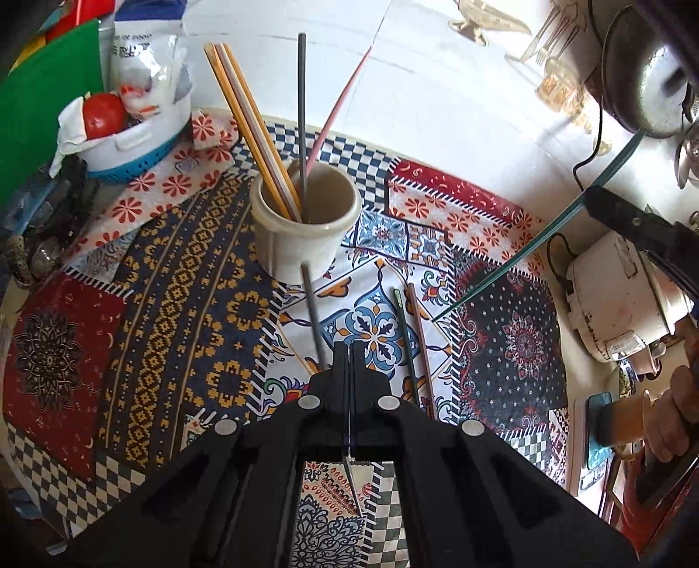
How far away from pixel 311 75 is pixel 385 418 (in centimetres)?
37.9

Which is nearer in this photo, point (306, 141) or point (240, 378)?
point (240, 378)

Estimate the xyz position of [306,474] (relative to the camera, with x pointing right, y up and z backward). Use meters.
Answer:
(-0.038, -0.168, -0.188)

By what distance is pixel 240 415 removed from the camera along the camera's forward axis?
19.7 cm

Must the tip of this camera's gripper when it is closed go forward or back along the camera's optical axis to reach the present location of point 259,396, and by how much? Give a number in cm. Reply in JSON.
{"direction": "forward", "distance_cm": 8.0}

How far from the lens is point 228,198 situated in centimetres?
29.6

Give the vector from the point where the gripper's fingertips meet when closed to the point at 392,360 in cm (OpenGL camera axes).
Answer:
(4.4, -4.6, -13.3)

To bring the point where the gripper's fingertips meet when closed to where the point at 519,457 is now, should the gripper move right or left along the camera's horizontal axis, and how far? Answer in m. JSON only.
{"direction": "right", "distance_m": 0.045}

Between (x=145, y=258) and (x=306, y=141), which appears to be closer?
(x=145, y=258)

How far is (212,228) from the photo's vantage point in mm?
271

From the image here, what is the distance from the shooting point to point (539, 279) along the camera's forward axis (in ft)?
1.359

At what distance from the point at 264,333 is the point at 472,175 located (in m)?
0.383

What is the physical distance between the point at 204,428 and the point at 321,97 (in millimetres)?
409

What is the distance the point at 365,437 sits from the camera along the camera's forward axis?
7.1 centimetres

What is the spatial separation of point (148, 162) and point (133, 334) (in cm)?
22.2

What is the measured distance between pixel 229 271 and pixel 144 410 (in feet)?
0.541

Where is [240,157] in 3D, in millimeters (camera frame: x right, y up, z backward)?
(-157, 177, -334)

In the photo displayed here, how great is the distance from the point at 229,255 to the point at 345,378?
21.6 cm

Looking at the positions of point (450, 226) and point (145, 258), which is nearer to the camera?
point (145, 258)

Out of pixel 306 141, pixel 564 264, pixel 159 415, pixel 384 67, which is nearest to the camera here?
pixel 159 415

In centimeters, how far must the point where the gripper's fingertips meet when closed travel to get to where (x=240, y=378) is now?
13.6

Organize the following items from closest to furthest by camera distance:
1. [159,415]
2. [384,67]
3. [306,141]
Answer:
1. [159,415]
2. [384,67]
3. [306,141]

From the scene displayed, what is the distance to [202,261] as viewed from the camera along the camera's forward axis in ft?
0.821

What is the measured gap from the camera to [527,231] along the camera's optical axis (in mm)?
439

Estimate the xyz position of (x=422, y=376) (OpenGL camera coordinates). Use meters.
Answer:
(0.076, -0.100, -0.264)

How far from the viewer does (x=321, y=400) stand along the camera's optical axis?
84mm

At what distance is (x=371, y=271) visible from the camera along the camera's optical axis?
0.307 metres
